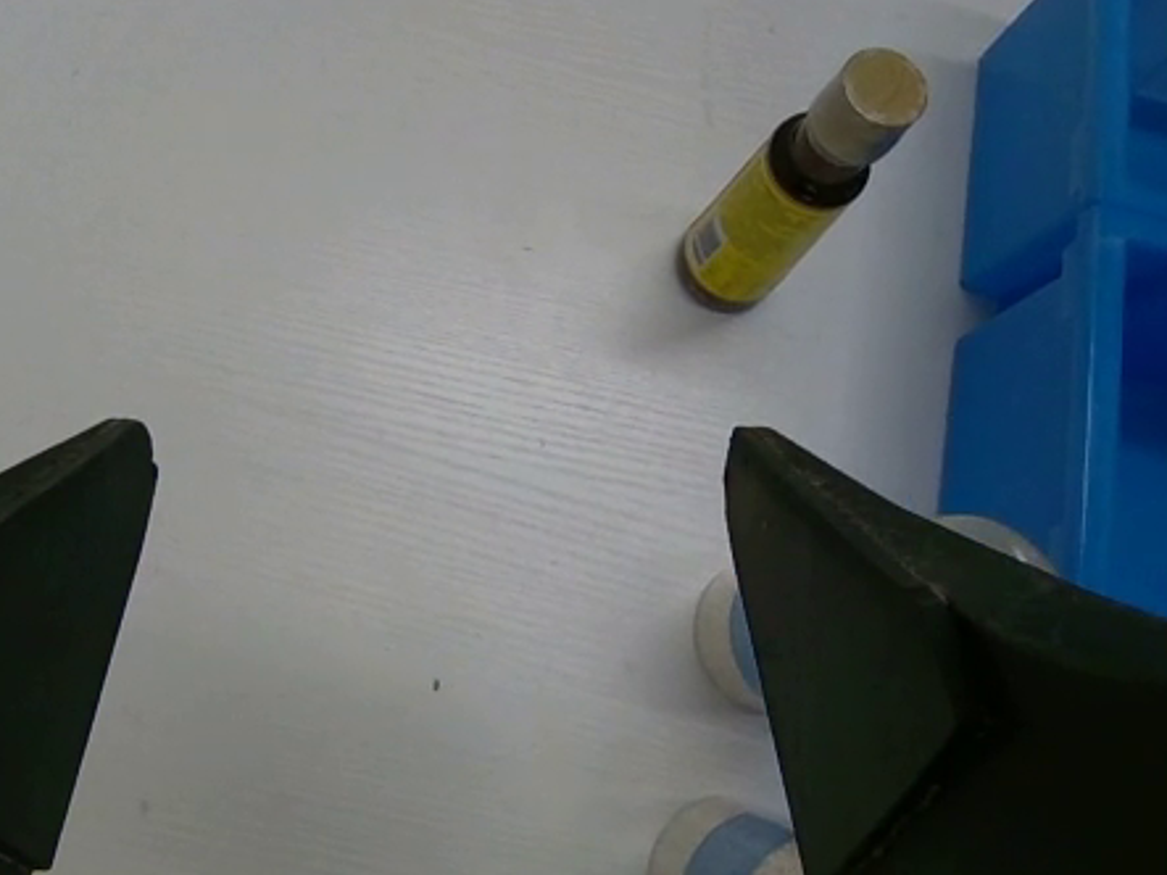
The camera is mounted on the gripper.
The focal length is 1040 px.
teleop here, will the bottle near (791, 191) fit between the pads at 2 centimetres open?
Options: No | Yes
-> No
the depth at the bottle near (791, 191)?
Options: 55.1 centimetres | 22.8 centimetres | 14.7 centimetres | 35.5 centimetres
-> 35.5 centimetres
